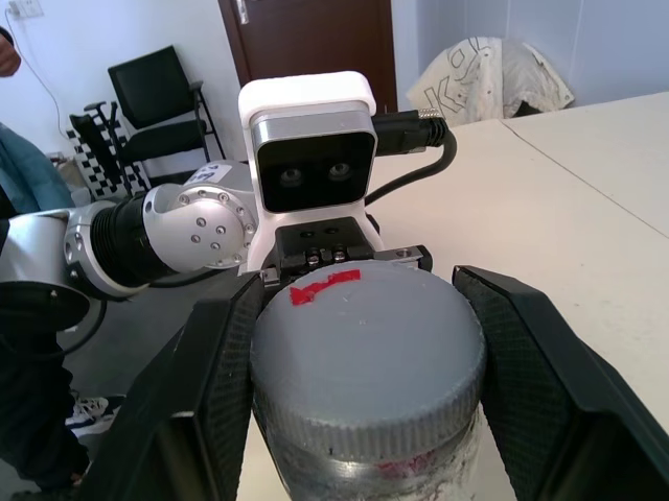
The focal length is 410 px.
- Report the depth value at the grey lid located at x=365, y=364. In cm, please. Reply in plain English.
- The grey lid located at x=365, y=364 sits 7.3 cm from the camera.
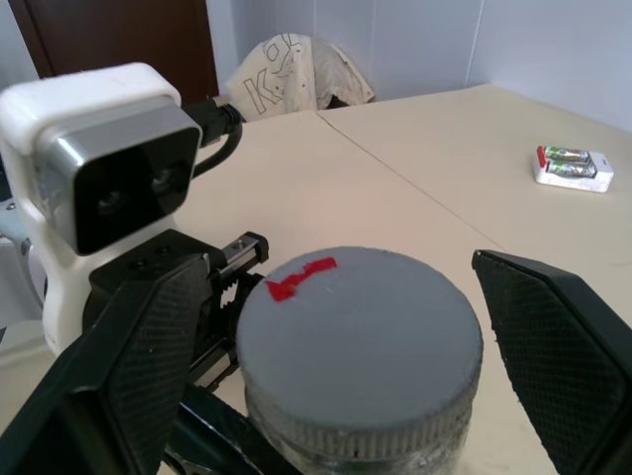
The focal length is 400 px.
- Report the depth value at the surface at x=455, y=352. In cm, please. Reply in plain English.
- The surface at x=455, y=352 sits 7.4 cm from the camera.
